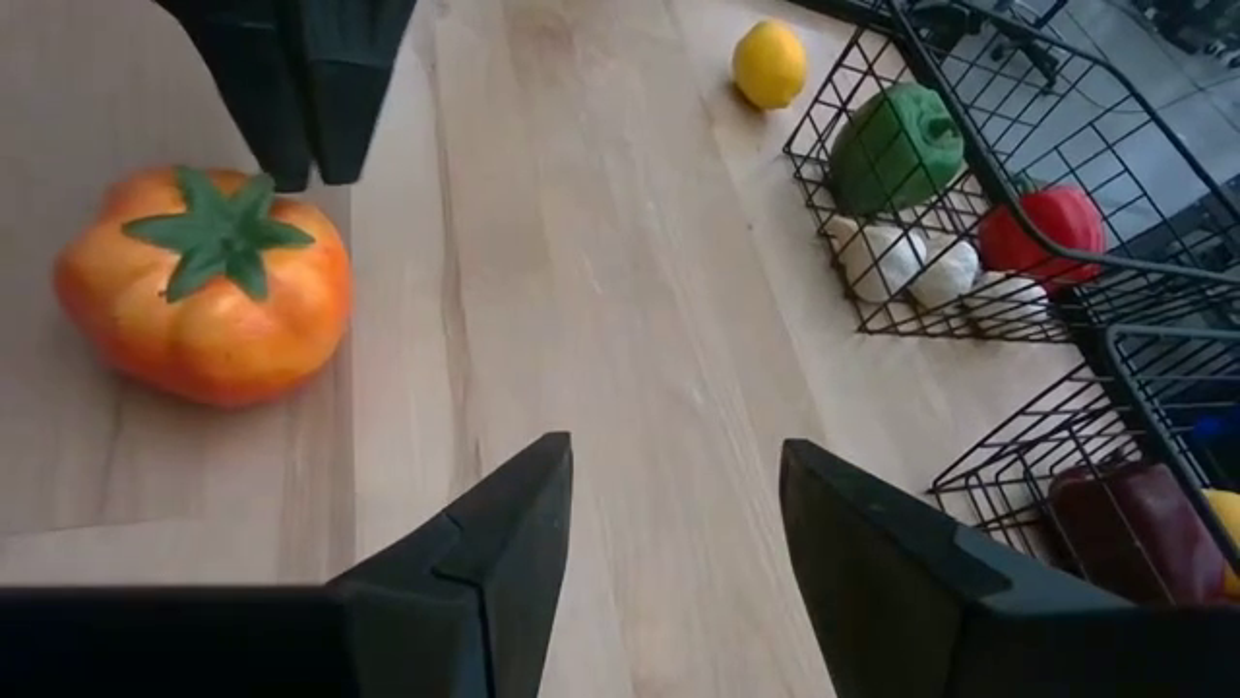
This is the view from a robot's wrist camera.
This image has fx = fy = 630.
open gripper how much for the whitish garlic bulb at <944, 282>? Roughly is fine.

0.03 meters.

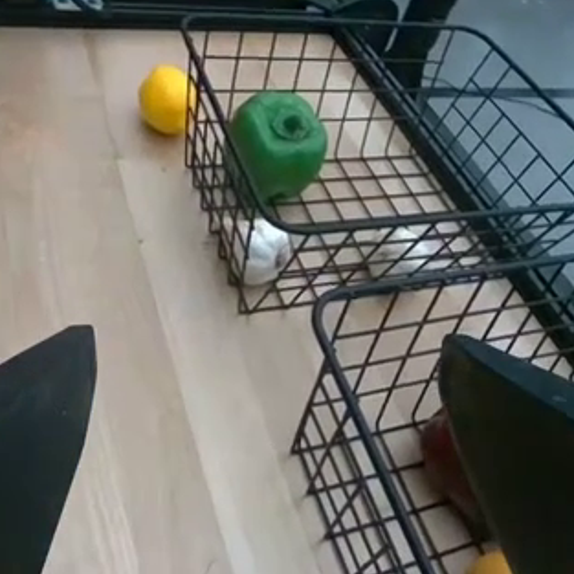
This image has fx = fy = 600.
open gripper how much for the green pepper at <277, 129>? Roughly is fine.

0.07 meters.

